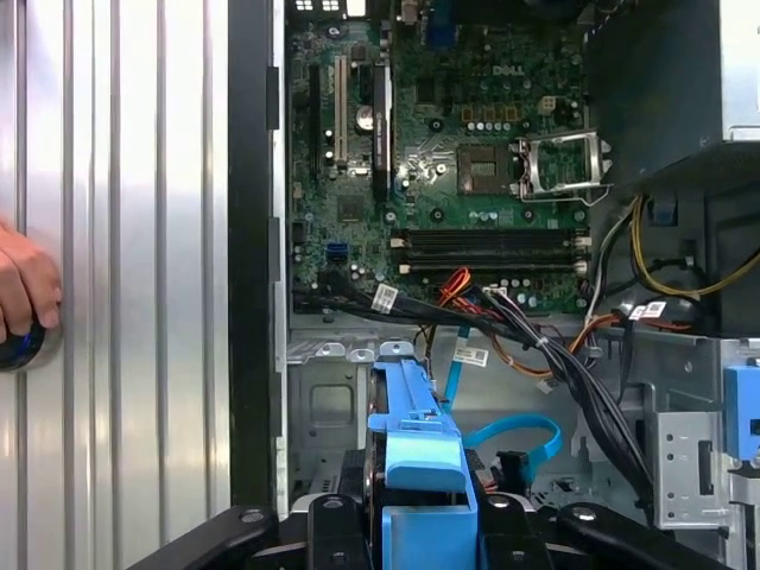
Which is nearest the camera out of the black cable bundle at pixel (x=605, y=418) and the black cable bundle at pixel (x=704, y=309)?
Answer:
The black cable bundle at pixel (x=605, y=418).
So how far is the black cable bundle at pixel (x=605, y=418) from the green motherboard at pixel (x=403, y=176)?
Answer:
Estimated: 0.232 m.
